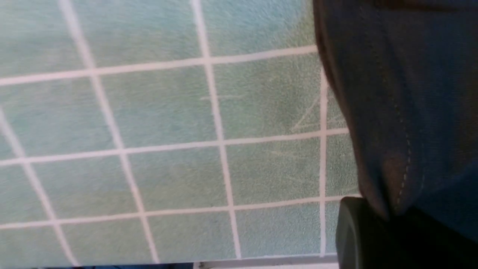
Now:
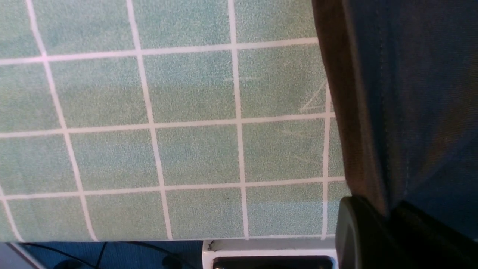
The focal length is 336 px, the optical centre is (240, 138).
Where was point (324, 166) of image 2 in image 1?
[321, 185]
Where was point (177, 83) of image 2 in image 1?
[144, 104]
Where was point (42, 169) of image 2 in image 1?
[8, 199]
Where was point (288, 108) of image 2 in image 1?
[277, 127]
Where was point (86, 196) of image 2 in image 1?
[60, 225]
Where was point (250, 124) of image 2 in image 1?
[235, 146]
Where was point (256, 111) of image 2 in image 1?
[240, 132]
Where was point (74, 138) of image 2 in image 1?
[36, 168]
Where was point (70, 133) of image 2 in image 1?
[31, 163]
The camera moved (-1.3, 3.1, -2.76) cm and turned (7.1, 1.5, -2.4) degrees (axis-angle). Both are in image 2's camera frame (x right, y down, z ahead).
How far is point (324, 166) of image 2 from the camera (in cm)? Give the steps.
In image 1: (321, 185)
Lens distortion: small
Corrected for the turn = (321, 185) rotated by (-7.1, -1.5, 2.4) degrees = (311, 231)
Shift in y = 231 - 166 = 65 px
Pixels from centre = 231 - 138 = 93 px
Depth = (focal length * move down - pixels from centre * move ahead) / shift = (336 * 3.1 - 93 * (-2.76)) / 65 = (1041.6 - (-256.68)) / 65 = 1298.28 / 65 = 20.0 cm
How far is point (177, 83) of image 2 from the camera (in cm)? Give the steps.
In image 1: (144, 104)
Lens distortion: small
Corrected for the turn = (144, 104) rotated by (-7.1, -1.5, 2.4) degrees = (136, 141)
Shift in y = 141 - 83 = 58 px
Pixels from centre = 141 - 138 = 3 px
Depth = (focal length * move down - pixels from centre * move ahead) / shift = (336 * 3.1 - 3 * (-2.76)) / 58 = (1041.6 - (-8.28)) / 58 = 1049.88 / 58 = 18.1 cm
